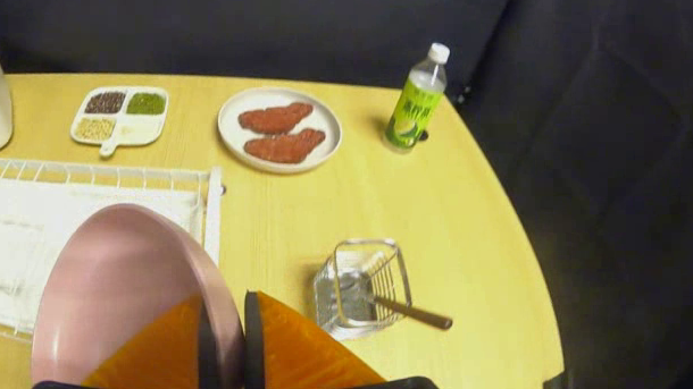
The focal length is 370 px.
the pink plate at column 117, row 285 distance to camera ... 18.4 cm
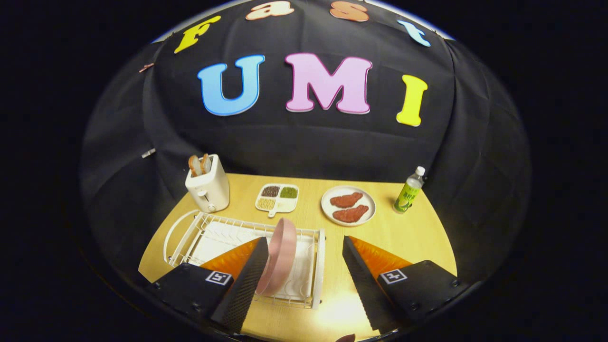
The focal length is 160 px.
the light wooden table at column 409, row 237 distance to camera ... 40.6 cm
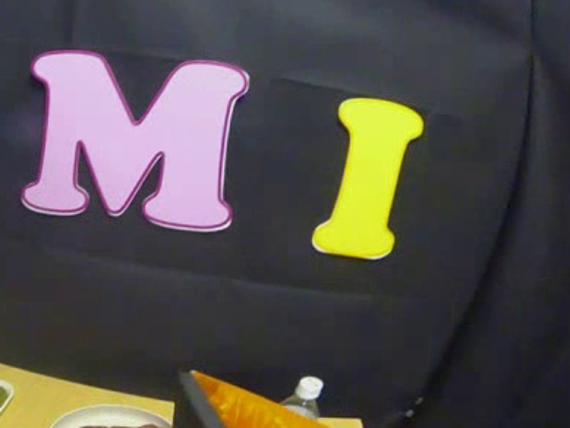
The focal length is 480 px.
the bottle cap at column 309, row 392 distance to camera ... 54.5 cm
